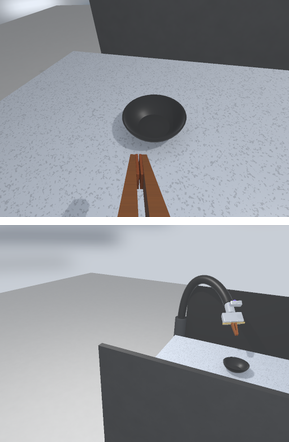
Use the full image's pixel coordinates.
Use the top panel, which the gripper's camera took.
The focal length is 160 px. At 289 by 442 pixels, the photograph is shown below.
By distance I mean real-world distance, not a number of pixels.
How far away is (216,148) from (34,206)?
0.308 meters

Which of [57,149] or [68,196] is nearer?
[68,196]

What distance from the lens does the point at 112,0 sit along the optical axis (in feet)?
2.221

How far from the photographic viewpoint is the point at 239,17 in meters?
0.593

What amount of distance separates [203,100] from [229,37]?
1.323ft

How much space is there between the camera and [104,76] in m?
0.493

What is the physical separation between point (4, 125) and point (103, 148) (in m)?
0.255

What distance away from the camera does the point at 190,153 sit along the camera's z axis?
289 mm

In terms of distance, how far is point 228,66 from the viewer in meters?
0.499

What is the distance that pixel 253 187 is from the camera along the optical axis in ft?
0.804

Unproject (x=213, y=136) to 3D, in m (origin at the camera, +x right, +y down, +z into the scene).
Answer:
(0.128, 0.053, 0.314)

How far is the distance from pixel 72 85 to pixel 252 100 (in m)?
0.466

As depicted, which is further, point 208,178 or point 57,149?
point 57,149

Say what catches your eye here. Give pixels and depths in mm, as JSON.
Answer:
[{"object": "bowl", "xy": [154, 118], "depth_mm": 349}]

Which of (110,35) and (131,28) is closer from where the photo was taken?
(131,28)

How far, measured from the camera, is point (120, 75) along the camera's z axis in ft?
1.620

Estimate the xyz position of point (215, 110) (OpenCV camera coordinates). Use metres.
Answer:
(0.155, 0.003, 0.366)

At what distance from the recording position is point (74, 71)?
52.8cm
